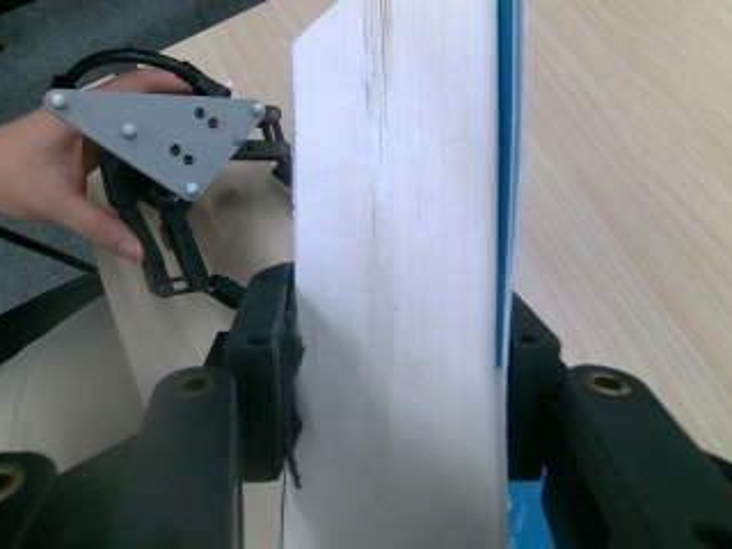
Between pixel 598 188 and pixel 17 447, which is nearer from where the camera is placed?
pixel 598 188

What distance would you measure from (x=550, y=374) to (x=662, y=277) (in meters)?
0.284

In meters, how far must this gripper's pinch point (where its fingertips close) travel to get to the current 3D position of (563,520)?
0.057

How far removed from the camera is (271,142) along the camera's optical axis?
303mm

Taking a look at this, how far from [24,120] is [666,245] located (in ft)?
1.258

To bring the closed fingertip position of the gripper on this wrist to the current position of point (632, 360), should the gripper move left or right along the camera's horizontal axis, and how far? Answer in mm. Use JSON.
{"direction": "right", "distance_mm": 156}

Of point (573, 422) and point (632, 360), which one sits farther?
point (632, 360)

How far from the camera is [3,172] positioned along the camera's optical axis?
251 mm

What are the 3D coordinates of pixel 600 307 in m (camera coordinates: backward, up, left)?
(-0.316, -0.020, -0.143)

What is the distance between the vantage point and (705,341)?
30.5 centimetres

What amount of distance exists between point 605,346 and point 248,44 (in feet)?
1.119

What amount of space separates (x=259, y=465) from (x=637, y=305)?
298 millimetres

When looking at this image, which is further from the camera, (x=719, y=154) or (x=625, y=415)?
(x=719, y=154)

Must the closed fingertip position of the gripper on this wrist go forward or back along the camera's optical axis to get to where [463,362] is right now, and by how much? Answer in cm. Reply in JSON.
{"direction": "back", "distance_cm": 3.9}

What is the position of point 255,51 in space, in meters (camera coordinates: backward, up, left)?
(-0.391, 0.179, 0.089)

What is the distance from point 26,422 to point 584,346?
41.2cm

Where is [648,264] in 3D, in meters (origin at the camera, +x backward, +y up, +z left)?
(-0.321, 0.006, -0.174)

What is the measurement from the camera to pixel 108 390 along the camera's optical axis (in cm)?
39.0

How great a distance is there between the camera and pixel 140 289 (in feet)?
1.101

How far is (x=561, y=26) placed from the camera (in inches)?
14.95

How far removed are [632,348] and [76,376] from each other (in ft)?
1.333

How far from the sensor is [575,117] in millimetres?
356

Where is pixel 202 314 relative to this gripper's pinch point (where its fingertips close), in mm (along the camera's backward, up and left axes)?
(-215, -21, 111)

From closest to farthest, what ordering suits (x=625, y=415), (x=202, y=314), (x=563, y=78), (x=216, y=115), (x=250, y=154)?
(x=625, y=415) < (x=216, y=115) < (x=250, y=154) < (x=202, y=314) < (x=563, y=78)

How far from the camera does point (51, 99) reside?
186mm

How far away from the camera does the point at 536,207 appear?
13.32 inches

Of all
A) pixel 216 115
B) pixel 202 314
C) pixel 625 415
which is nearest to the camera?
pixel 625 415
